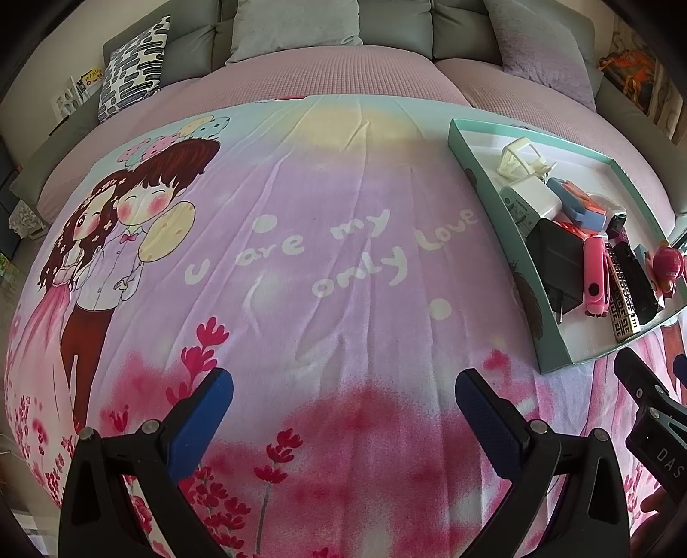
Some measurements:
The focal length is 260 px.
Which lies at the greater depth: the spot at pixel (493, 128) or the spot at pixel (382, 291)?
The spot at pixel (493, 128)
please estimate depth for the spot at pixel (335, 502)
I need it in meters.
~0.100m
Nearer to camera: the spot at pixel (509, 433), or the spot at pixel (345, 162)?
The spot at pixel (509, 433)
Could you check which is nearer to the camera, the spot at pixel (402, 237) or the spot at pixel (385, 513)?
The spot at pixel (385, 513)
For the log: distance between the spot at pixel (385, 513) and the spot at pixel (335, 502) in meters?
~0.025m
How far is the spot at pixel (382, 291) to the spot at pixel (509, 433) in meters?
~0.106m
